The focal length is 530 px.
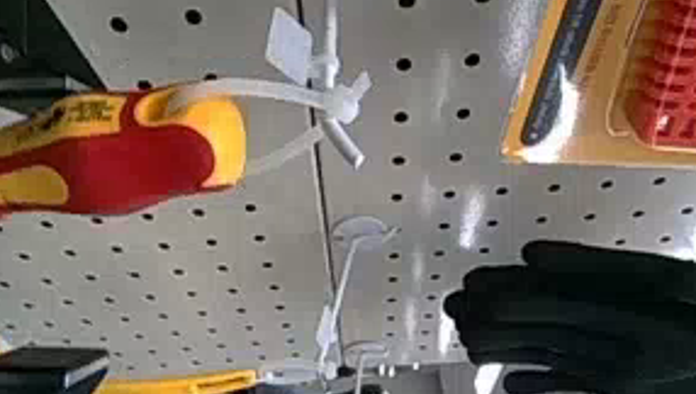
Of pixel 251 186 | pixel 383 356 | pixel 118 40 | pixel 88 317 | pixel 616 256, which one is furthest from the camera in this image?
pixel 383 356

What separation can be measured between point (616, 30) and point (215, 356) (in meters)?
0.400

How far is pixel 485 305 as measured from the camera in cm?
26.0

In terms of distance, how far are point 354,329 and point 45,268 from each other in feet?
0.749

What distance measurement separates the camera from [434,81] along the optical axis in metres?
0.238

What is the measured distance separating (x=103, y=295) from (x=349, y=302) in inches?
6.85

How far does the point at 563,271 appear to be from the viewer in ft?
0.808

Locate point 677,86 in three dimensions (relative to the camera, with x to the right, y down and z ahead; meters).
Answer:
(0.080, -0.027, 0.131)

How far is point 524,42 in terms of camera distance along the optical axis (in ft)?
0.742

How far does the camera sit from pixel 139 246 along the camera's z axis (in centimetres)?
31.7

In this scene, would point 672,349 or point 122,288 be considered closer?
point 672,349

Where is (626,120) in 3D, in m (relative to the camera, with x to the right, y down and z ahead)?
(0.075, -0.021, 0.145)

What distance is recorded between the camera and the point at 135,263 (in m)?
0.330

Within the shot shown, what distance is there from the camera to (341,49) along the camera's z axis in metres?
0.222

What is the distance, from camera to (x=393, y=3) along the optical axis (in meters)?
0.208

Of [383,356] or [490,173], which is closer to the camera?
[490,173]

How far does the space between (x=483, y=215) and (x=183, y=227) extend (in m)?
0.177

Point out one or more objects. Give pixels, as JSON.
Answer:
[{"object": "white hook", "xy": [341, 144]}, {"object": "white tie", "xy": [261, 88]}]
